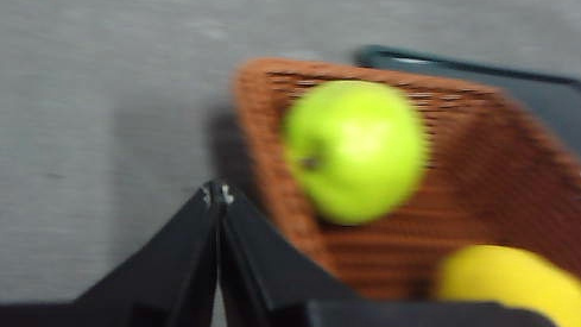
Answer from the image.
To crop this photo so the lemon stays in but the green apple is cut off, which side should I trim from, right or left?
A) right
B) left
B
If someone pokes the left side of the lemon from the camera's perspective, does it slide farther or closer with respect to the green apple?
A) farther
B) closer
A
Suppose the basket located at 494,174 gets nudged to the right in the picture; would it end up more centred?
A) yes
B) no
B
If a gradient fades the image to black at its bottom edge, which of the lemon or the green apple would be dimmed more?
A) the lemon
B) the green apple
A
